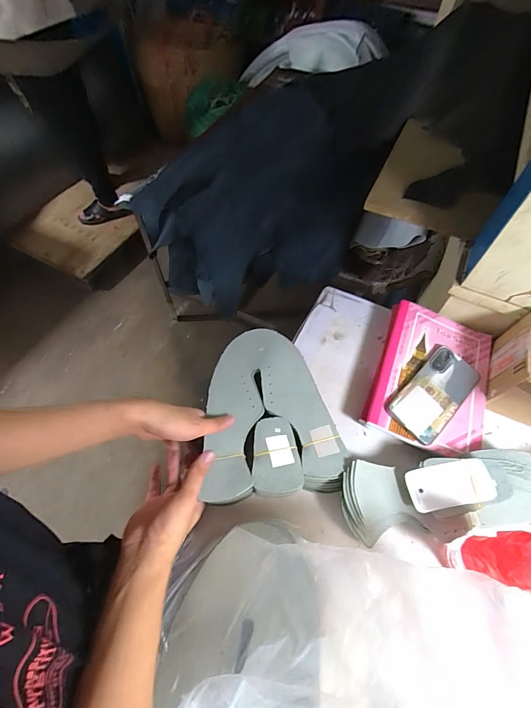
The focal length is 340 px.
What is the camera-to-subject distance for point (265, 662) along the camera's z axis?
0.29 meters

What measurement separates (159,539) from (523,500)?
462mm

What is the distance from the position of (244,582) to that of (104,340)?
5.423 feet

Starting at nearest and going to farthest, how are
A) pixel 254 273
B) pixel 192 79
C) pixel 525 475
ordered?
1. pixel 525 475
2. pixel 254 273
3. pixel 192 79

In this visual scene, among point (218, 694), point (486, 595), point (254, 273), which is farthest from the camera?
point (254, 273)

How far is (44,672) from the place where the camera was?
255 mm

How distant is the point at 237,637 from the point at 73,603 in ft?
0.54

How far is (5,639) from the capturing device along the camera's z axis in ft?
0.74

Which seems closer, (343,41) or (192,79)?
(343,41)

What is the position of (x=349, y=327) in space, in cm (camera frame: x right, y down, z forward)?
(16.3, -5.1, 65.3)

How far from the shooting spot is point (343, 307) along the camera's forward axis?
0.68 metres

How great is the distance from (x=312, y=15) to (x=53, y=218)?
197.4 cm

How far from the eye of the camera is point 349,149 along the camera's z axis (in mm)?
928

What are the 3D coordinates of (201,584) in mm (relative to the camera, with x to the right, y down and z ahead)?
(-71, 256, 376)

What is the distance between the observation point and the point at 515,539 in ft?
1.15

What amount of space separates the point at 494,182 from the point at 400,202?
194 mm

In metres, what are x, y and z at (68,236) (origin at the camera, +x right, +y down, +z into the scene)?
(-1.172, -0.699, 2.016)

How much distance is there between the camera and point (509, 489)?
0.43 meters

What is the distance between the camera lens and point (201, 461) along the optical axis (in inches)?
16.68

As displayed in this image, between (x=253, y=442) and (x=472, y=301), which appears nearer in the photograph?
(x=253, y=442)

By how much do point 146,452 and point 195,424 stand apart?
109.3 centimetres

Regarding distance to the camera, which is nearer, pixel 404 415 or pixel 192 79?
pixel 404 415

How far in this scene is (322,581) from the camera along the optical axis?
390mm
